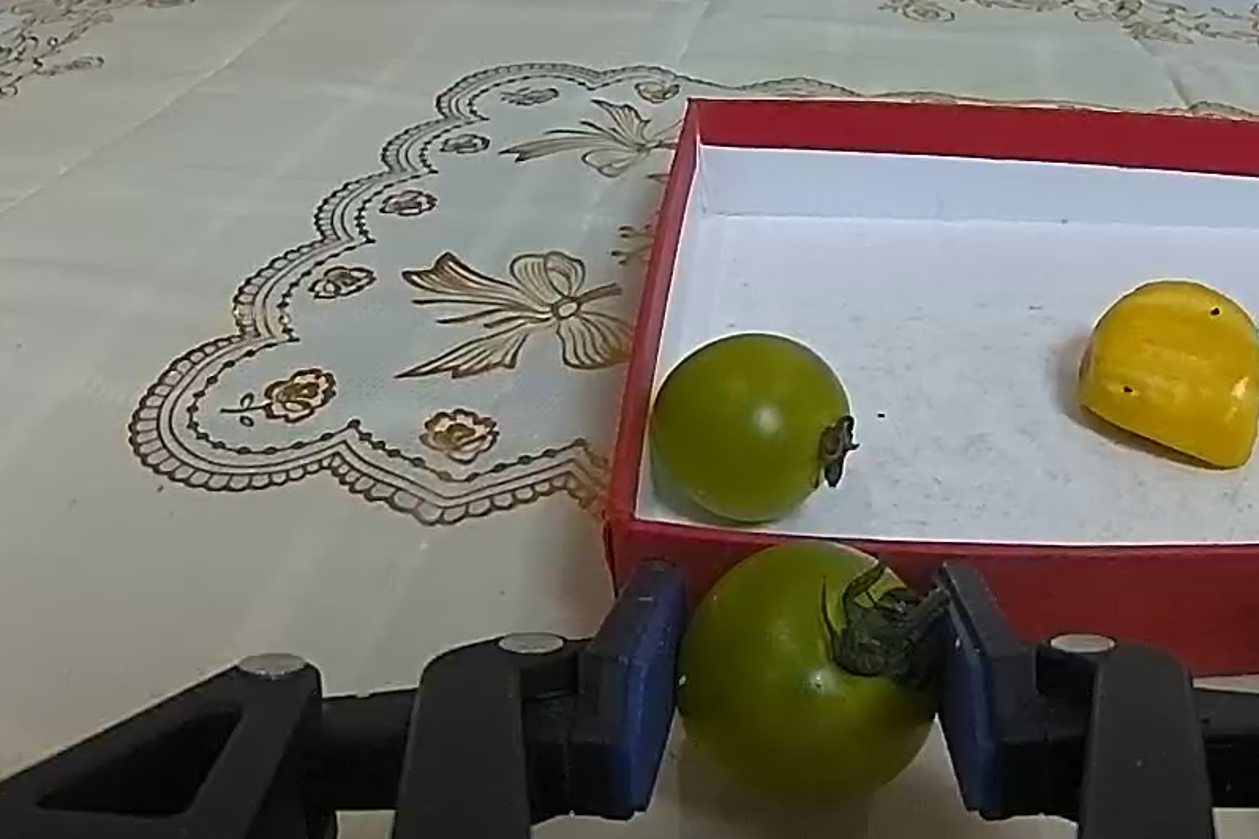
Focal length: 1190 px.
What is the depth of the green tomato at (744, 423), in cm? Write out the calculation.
Actual span ~ 3.3 cm
Edge pixels: (705, 344), (789, 511)
Span in pixels = sqrt((789 - 705)**2 + (511 - 344)**2) = 187 px
Distance from the camera = focal length * actual span / span in pixels = 1190 * 3.3 / 187 = 21.0 cm
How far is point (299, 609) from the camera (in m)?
0.195
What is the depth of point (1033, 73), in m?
0.489
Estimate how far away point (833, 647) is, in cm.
13.0
